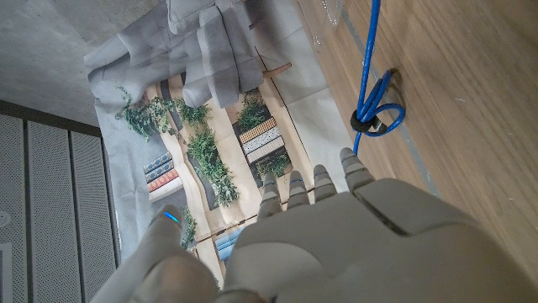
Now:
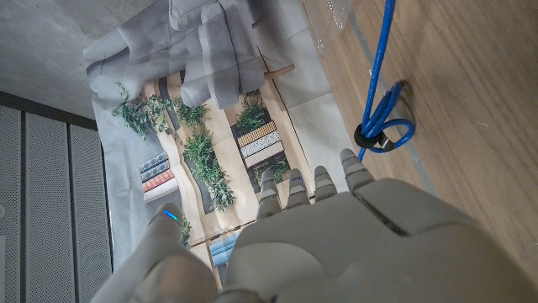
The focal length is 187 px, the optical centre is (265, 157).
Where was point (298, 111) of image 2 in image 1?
[297, 107]
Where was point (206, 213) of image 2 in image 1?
[211, 209]
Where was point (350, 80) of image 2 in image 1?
[345, 73]
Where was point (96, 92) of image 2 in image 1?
[98, 97]
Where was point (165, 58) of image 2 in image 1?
[165, 61]
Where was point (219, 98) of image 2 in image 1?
[220, 97]
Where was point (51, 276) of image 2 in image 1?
[58, 281]
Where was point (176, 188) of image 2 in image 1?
[181, 186]
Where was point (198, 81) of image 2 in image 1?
[199, 82]
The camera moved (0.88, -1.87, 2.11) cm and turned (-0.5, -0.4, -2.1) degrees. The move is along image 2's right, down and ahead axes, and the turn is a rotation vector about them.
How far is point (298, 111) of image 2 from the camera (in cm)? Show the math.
In image 1: (297, 107)
Lens distortion: small
With the camera's turn undone = (297, 107) rotated by (0.5, 0.4, 2.1) degrees = (300, 106)
Disparity in y = 106 - 111 = -5 px, too small to triangulate
Depth ~ 56.9 cm
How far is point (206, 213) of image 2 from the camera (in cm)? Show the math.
In image 1: (211, 209)
Lens distortion: small
With the camera's turn undone = (211, 209) rotated by (0.5, 0.4, 2.1) degrees = (211, 205)
Disparity in y = 205 - 213 = -8 px, too small to triangulate
Depth ~ 63.7 cm
